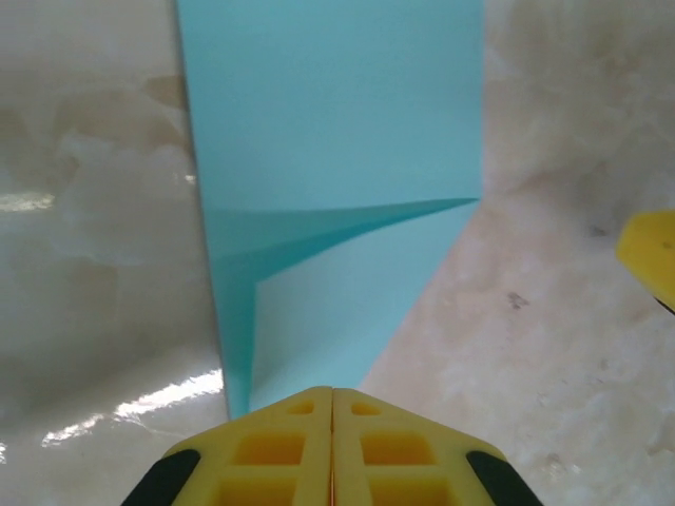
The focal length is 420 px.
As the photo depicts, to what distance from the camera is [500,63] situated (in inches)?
5.55

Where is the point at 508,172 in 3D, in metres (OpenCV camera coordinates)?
(0.065, -0.031, 0.152)

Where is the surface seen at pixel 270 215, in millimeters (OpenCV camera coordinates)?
(-17, -11, 115)

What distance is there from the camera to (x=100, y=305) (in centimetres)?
10.0

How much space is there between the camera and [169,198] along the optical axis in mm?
103

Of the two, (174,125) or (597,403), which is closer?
(174,125)

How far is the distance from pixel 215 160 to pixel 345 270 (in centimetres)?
5.0

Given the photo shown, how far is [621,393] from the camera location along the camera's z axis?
0.215 m

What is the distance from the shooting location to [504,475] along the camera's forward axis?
5.8cm

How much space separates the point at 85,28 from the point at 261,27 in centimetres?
4.0

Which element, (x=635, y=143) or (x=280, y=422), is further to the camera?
(x=635, y=143)

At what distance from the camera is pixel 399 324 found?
14.1cm

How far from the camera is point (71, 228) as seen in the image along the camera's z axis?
0.095m

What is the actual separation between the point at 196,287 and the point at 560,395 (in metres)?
0.173

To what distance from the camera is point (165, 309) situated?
10.7 centimetres

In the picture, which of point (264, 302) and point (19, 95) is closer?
point (19, 95)

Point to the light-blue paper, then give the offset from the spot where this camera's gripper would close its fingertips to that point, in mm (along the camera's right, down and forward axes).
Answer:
(328, 127), offset (-1, -71, 24)

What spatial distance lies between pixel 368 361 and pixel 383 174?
0.061 metres
